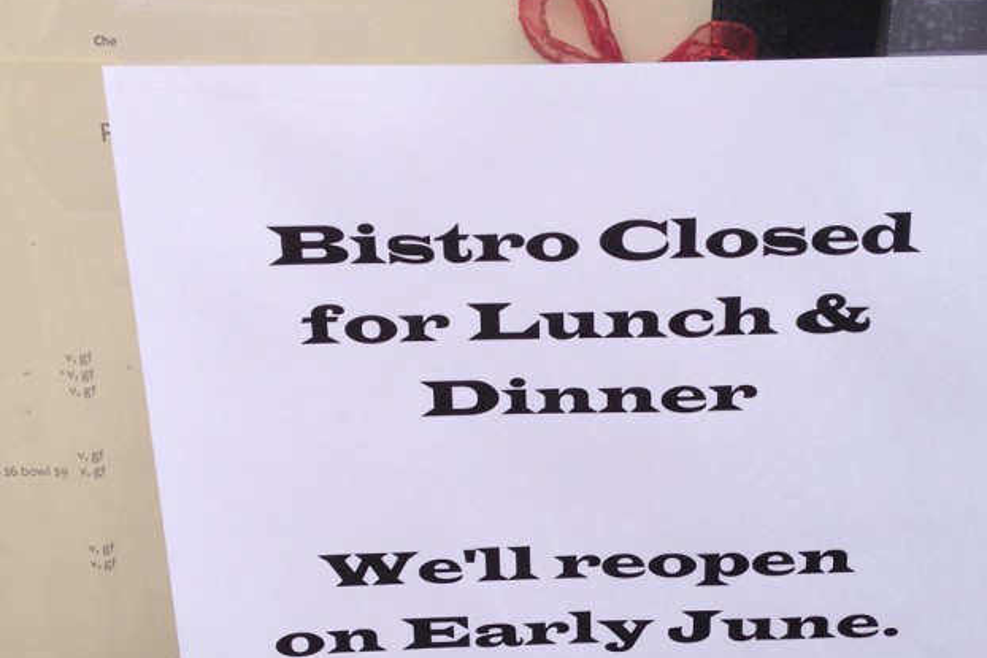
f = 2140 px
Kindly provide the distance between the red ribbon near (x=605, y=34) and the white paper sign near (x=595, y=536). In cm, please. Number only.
13.5

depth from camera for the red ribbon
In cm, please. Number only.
54.8

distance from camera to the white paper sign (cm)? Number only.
59.0

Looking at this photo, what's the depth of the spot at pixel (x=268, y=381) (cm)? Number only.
56.2

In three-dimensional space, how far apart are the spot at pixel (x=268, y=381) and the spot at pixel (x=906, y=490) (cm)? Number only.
17.6

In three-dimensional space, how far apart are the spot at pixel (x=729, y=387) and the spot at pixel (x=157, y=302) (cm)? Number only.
15.2

